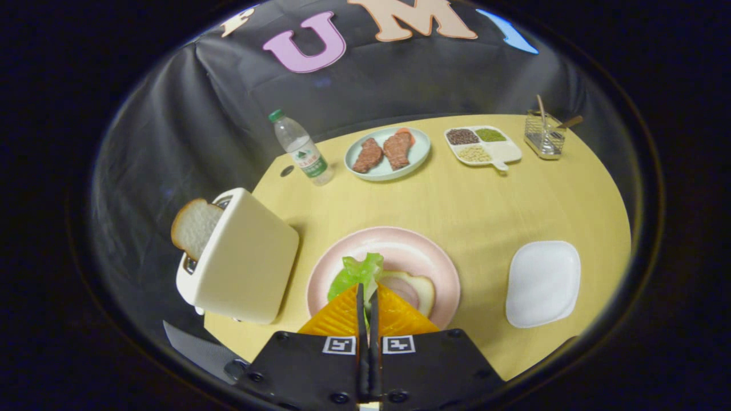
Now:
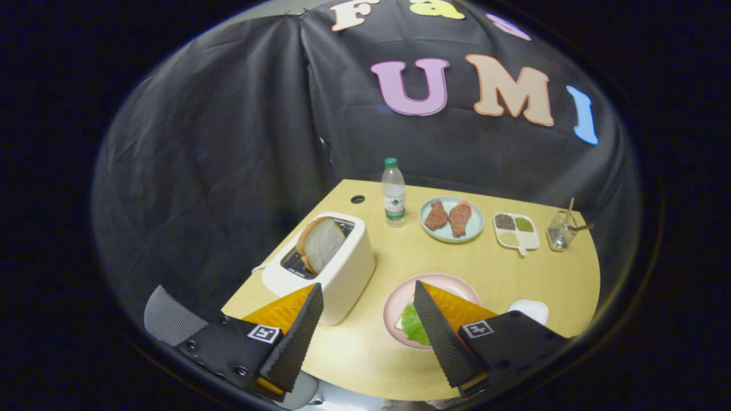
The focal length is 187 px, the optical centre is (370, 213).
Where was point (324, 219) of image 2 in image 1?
[194, 203]
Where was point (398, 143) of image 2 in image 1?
[318, 100]
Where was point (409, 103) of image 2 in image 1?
[310, 59]
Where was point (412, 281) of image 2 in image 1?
[341, 248]
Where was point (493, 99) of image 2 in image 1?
[393, 25]
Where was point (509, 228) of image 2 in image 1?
[470, 141]
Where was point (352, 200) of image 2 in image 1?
[282, 173]
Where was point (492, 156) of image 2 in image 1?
[422, 77]
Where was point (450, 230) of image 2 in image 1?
[389, 165]
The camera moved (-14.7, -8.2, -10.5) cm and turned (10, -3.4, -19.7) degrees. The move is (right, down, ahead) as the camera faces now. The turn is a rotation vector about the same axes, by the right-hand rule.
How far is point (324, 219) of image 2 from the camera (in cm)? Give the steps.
In image 1: (194, 203)
Lens distortion: too large to triangulate
Estimated depth ≈ 29.3 cm
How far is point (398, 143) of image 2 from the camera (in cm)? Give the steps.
In image 1: (318, 100)
Lens distortion: too large to triangulate
Estimated depth ≈ 76.2 cm
